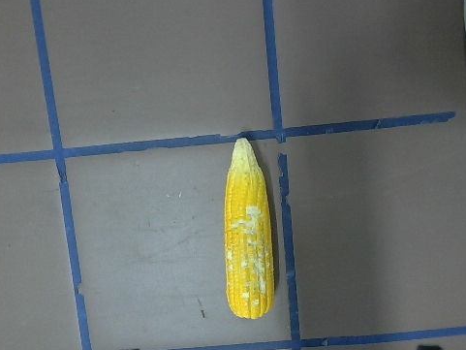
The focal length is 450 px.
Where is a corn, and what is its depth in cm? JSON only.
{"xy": [249, 261], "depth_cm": 43.7}
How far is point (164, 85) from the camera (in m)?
0.465
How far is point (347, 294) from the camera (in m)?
0.494
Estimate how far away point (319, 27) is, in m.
0.453
